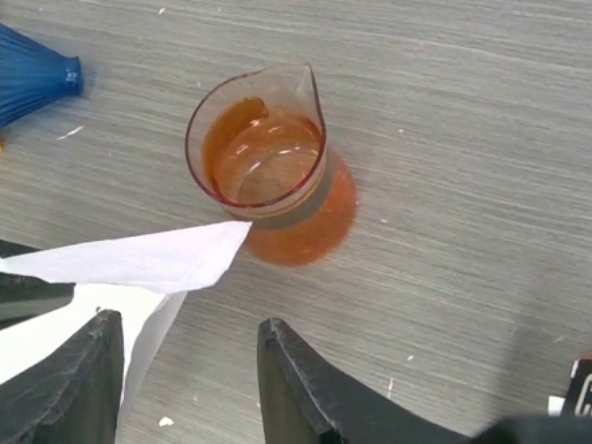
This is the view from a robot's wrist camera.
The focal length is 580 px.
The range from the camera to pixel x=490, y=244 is 39 cm.
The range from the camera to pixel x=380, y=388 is 38 cm.
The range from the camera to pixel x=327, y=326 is 40 cm.
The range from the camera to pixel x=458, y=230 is 40 cm.
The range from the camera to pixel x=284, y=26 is 45 cm.
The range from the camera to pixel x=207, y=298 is 41 cm.
